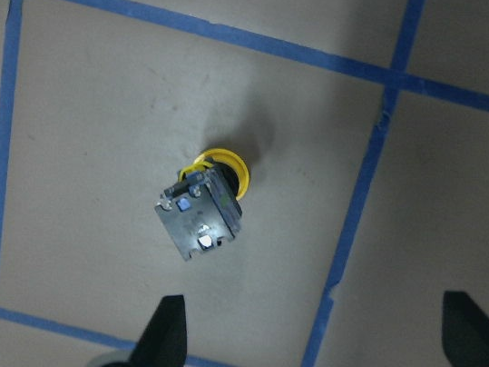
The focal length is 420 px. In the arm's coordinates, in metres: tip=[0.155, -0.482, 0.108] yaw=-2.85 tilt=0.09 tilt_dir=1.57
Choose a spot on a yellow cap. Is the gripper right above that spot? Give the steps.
Yellow cap: at (230, 158)
Going straight down, the gripper lands at: (302, 198)
Offset right in the image ≈ -0.046 m
Offset up in the image ≈ 0.031 m
Image right, in the arm's axes = (cos(yaw), sin(yaw)) = (cos(-2.85), sin(-2.85)) = (-0.958, -0.287)
Image up, in the arm's axes = (-sin(yaw), cos(yaw)) = (0.287, -0.958)
Move = offset right · image right + offset up · image up = -0.046 · (-0.958, -0.287) + 0.031 · (0.287, -0.958) = (0.053, -0.016) m
Goal = tip + move = (0.155, -0.482) + (0.053, -0.016) = (0.208, -0.498) m
Length of the move = √(0.053² + (-0.016)²) = 0.055 m
Lined up (within 0.02 m)? 0.055 ≥ 0.02, so no
